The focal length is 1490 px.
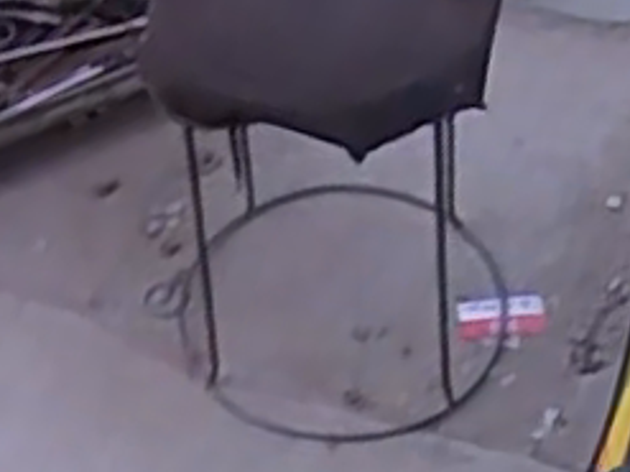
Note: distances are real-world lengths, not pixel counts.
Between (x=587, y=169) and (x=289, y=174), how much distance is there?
32.9 cm

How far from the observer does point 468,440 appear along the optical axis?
143.9 cm

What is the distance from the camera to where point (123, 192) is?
165.7 cm

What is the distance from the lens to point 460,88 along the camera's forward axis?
1181 millimetres

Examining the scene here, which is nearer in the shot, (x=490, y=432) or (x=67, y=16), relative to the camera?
(x=490, y=432)

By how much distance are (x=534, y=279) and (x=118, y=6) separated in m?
0.581

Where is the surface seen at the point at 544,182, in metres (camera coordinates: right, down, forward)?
(0.254, -0.059, 1.654)

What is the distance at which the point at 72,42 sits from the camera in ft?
5.549

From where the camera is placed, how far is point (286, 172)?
1610 millimetres

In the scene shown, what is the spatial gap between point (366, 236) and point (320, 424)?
0.280m

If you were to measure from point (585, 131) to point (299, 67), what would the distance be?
58.4cm

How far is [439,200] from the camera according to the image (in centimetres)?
161.7

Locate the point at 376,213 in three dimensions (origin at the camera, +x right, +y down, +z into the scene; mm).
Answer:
(68, -26, 1660)

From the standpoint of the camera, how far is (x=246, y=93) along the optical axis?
1168 millimetres

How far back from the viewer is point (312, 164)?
5.342ft

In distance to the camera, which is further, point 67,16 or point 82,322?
point 67,16

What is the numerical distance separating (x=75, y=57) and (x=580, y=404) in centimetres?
67.6

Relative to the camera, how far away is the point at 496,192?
1.642 meters

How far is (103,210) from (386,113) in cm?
57.0

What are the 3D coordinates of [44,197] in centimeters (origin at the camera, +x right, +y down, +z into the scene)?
(-30.0, -4.2, 165.3)

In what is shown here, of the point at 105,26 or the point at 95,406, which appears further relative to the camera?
the point at 105,26
